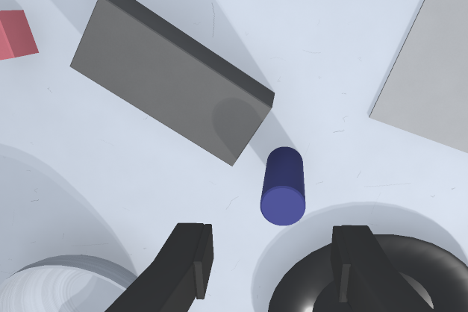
[request] Should the end effector go left or right so it's aligned with the bowl seen at x=54, y=307?
[reply] From what I can see, left.
[request] Should the end effector go left or right so it's aligned with the tile seen at x=462, y=69?
[reply] From what I can see, right.
[request] Should the end effector go left or right so it's aligned with the cube seen at x=12, y=35?
[reply] From what I can see, left.
